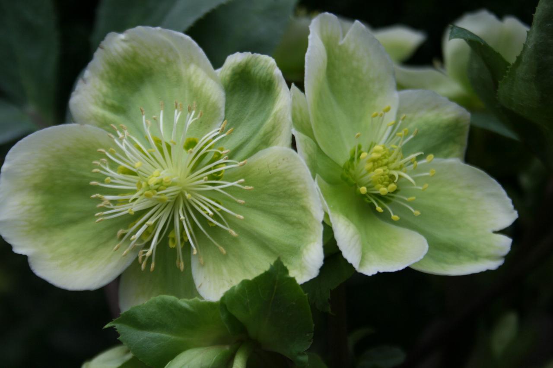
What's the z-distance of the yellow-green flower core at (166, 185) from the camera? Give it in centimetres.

19.2cm

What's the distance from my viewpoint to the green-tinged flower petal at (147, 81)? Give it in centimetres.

19.7cm

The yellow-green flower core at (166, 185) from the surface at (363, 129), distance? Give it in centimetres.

4.4cm

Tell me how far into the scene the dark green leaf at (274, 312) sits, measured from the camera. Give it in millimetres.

170mm

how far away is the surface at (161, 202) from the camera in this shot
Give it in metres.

0.192m

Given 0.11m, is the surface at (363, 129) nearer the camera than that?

no

